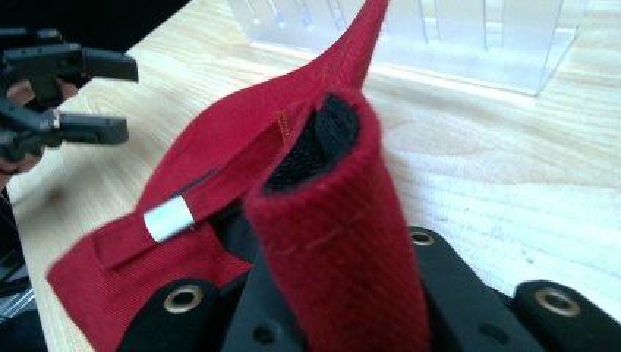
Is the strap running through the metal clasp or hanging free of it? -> Running through it
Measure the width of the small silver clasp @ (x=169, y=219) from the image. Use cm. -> 2.7 centimetres
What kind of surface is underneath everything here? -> A light wood-grain tabletop
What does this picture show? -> A close-up from a gripper's camera shows a red fabric item with a silver clasp on its strap, held over a light wooden table, with another black gripper at the left and a clear plastic rack behind.
